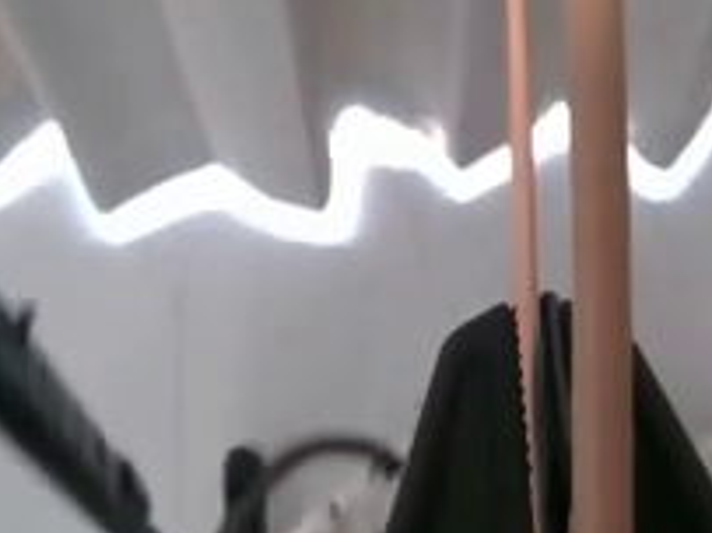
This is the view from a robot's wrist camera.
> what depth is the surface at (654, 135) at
approximately 128.6 cm
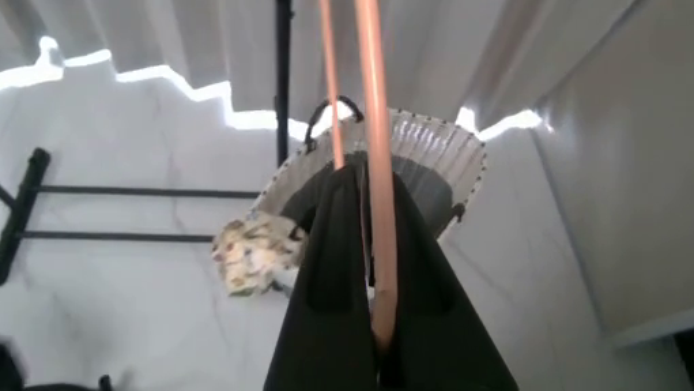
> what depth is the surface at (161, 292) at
approximately 112.6 cm
